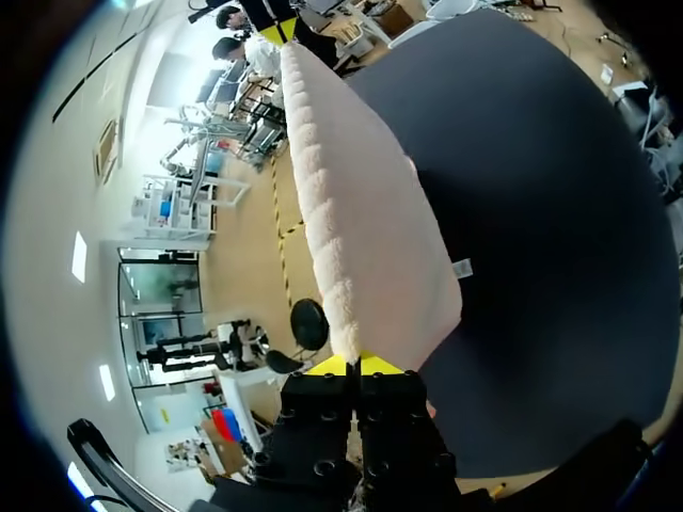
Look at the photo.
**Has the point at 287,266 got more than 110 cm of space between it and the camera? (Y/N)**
Y

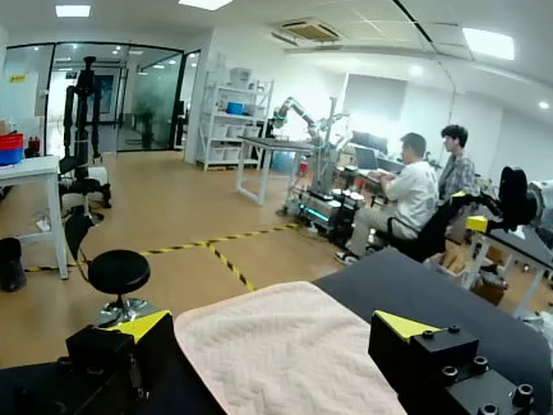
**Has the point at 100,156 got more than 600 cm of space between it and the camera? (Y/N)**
N

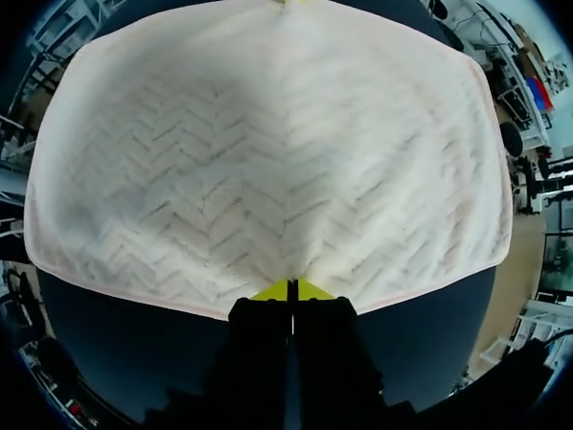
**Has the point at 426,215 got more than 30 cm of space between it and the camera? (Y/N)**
N

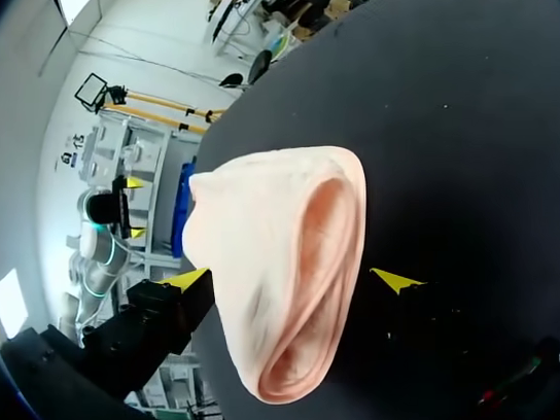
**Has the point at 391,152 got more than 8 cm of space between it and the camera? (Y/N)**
Y

